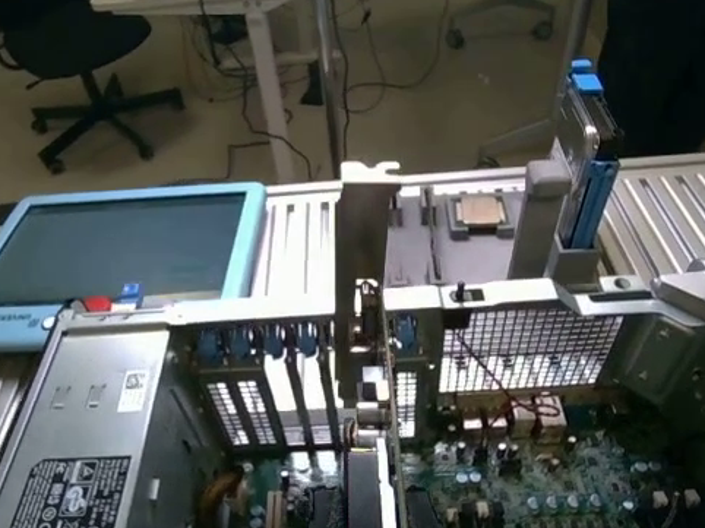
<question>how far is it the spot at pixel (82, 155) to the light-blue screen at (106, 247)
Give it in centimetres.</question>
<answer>~200.9cm</answer>
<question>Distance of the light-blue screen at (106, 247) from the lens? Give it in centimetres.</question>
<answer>~59.3cm</answer>
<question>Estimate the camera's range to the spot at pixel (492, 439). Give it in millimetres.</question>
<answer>~429mm</answer>
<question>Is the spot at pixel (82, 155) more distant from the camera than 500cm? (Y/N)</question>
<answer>N</answer>
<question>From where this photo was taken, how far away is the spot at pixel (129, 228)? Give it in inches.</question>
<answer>~24.1in</answer>
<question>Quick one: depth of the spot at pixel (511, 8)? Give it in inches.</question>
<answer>~121.5in</answer>
